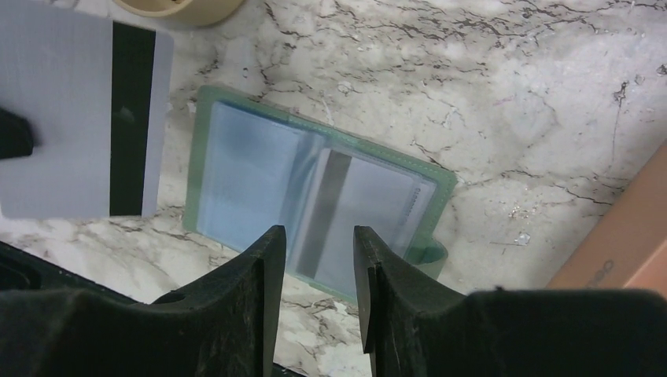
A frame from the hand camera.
Verify: the point at (32, 195) has smaller depth from the camera than the point at (580, 99).
(A) No (B) Yes
=> B
Determine whether the point at (274, 277) is located at a distance greater than 0.3 meters from the camera.
(A) Yes (B) No
=> B
So which is further, the point at (201, 65) or the point at (501, 18)?
(A) the point at (501, 18) (B) the point at (201, 65)
=> B
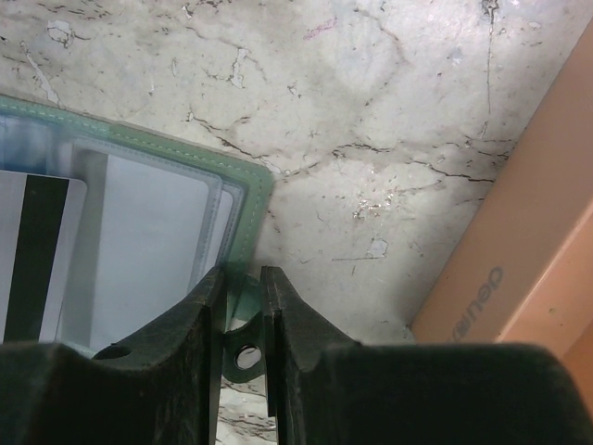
Verify: the point at (351, 333) has smaller depth from the camera than the point at (469, 111).
(A) No (B) Yes
=> A
Determine whether the point at (127, 231) is located at a distance greater than 0.2 meters from the camera.
(A) Yes (B) No
=> B
So which is further, the point at (562, 149) or the point at (258, 303)?
(A) the point at (258, 303) (B) the point at (562, 149)
=> A
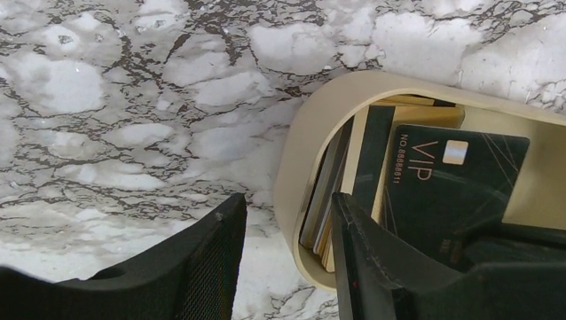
Verify: the point at (150, 275) has smaller depth from the camera than the point at (507, 19).
(A) Yes (B) No
=> A
Determine whether the point at (48, 160) is located at a distance greater than 0.4 meters from the camera.
(A) No (B) Yes
=> A
So which is further, the point at (153, 199) or the point at (414, 127)?
(A) the point at (153, 199) (B) the point at (414, 127)
=> A
